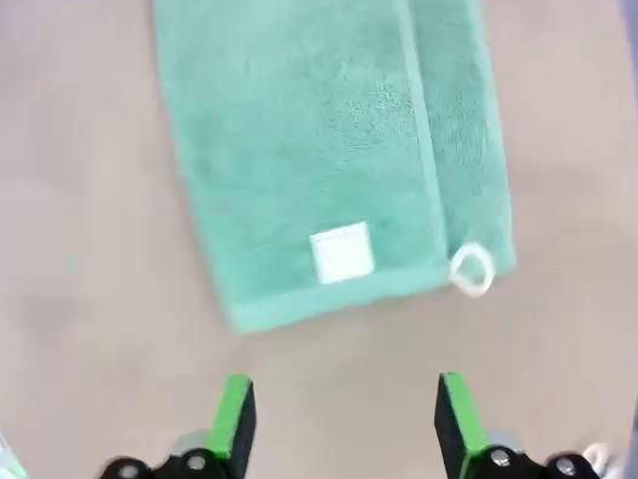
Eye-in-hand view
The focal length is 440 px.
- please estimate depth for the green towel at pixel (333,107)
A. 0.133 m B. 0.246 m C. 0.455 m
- B
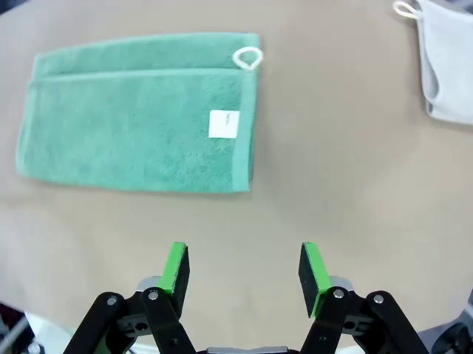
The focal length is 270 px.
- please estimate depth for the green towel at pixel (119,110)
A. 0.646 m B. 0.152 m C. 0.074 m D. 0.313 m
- D
